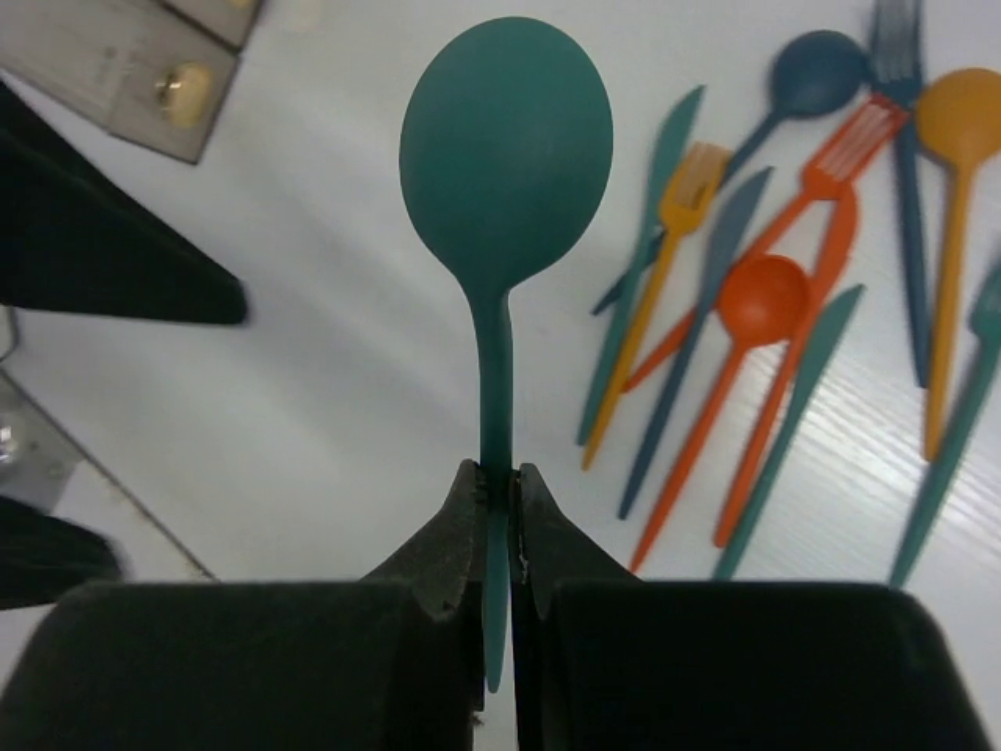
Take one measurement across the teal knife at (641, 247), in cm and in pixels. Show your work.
True size ≈ 18.4 cm
Edge pixels: (585, 443), (686, 96)
Apparent size = √((686 − 585)² + (443 − 96)²) = 361 px
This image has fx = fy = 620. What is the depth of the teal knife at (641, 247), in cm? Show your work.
Depth = focal length × true size / apparent size = 620 × 18.4 / 361 = 31.6 cm
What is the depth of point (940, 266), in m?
0.274
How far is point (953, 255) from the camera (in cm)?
26.9
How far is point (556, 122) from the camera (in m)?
0.103
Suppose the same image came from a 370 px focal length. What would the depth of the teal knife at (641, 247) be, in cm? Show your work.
Depth = focal length × true size / apparent size = 370 × 18.4 / 361 = 18.9 cm
